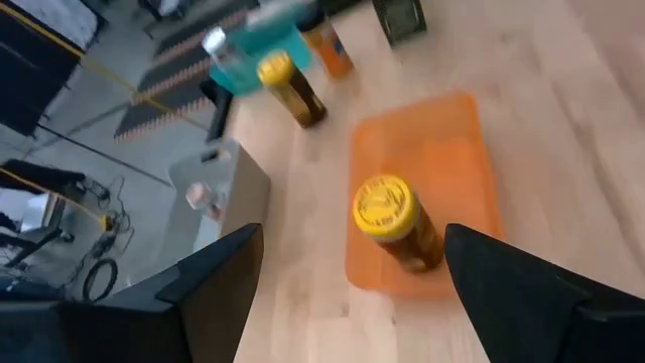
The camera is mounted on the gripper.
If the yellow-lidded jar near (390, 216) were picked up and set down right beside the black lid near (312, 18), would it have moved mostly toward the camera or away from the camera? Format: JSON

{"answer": "away from the camera"}

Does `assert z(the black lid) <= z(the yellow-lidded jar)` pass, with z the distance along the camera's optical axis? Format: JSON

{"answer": "no"}

